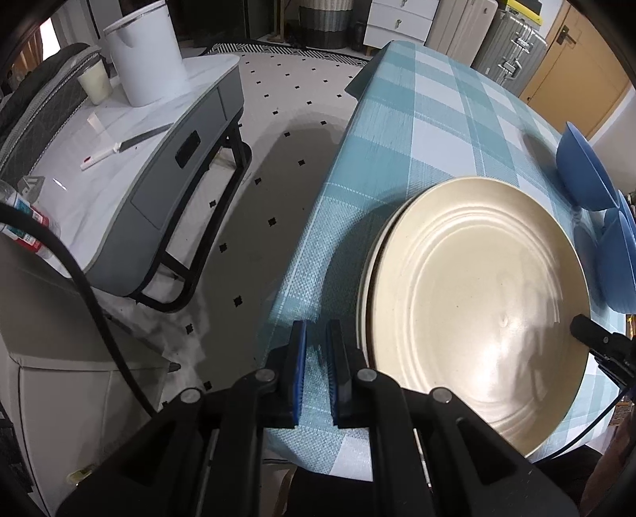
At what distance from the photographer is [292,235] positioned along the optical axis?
0.63 metres

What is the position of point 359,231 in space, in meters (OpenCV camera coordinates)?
(0.029, -0.021, 0.159)

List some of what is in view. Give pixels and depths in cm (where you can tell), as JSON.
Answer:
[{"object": "grey side table", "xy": [159, 167], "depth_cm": 31.8}, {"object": "teal-and-white checked tablecloth", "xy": [433, 131], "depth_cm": 20.6}, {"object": "white cylindrical container", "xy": [145, 52]}, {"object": "small cream cup", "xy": [94, 82]}]

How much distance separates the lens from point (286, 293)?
141 millimetres

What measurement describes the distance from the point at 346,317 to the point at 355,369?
2.28 inches

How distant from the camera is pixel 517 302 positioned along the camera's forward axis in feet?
0.45

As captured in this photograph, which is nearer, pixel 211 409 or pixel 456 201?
pixel 211 409

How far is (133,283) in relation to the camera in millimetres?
337

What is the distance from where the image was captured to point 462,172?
0.19 meters

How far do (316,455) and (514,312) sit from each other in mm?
168

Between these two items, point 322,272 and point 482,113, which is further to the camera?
point 482,113

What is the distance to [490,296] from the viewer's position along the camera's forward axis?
138mm

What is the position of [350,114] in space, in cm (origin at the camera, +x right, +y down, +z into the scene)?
(13.8, -58.4, 82.1)

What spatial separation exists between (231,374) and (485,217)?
1.865ft

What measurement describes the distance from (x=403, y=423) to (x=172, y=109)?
504 millimetres

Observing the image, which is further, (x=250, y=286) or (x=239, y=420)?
(x=250, y=286)

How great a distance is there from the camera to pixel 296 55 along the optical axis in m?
1.01

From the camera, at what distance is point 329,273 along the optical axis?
14.7 centimetres
